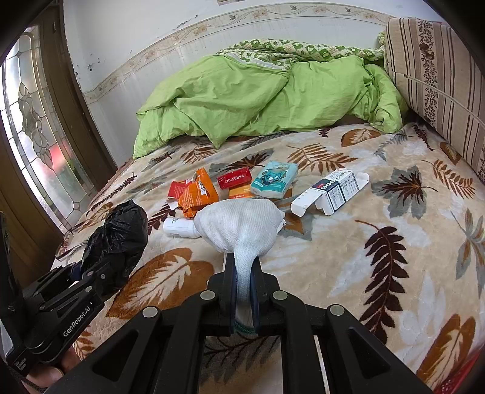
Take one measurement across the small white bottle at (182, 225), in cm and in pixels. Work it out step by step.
Physical size ~ 2.9 cm
Opposite edges: (181, 237), (183, 218)
Size in the image = sqrt((183 - 181)**2 + (237 - 218)**2) = 19 px
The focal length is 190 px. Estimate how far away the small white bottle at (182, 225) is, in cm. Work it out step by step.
Depth = focal length * physical size / size in the image = 190 * 2.9 / 19 = 29.0 cm
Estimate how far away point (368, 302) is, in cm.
13.4
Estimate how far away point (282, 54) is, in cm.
48.2
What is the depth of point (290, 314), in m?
0.07
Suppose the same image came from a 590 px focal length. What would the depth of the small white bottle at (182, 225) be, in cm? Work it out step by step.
Depth = focal length * physical size / size in the image = 590 * 2.9 / 19 = 90.1 cm
